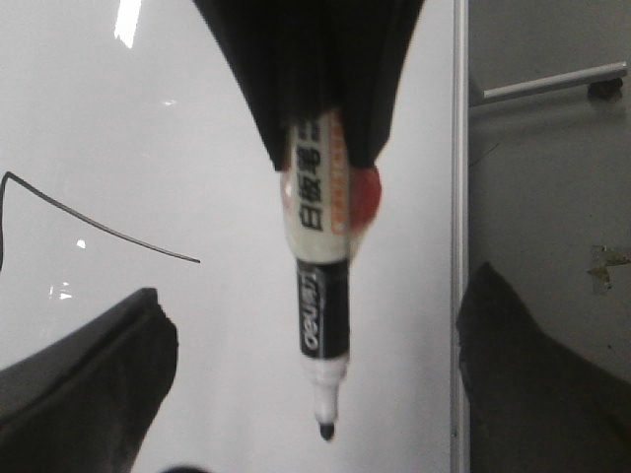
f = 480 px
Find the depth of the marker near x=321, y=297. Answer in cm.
13.4 centimetres
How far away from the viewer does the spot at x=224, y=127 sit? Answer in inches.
13.9 inches
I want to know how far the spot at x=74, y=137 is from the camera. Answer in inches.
13.8 inches
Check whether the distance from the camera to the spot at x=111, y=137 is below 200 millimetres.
No
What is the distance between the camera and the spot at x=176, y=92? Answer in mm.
353 millimetres
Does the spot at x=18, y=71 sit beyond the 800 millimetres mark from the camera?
No
